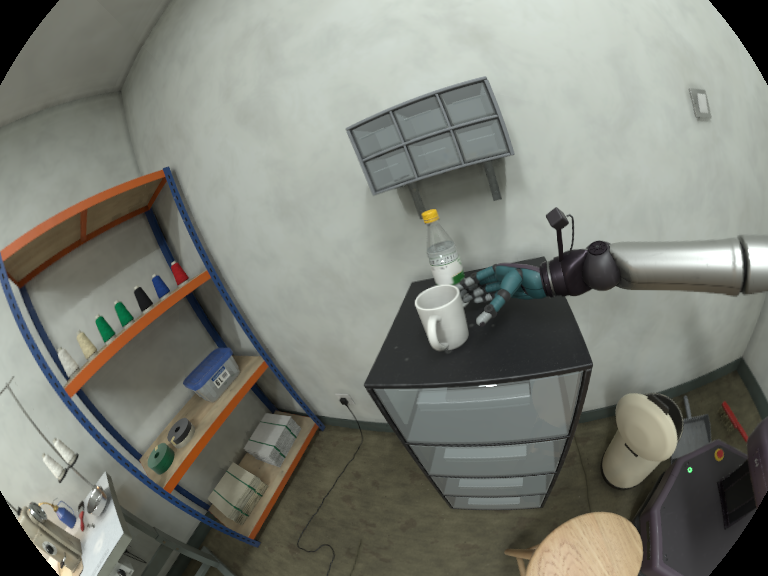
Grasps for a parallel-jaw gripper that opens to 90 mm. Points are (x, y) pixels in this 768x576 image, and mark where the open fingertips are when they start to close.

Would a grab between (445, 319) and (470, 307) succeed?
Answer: No

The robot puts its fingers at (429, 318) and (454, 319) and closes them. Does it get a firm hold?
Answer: No

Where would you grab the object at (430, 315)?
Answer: [[424, 333], [469, 308]]

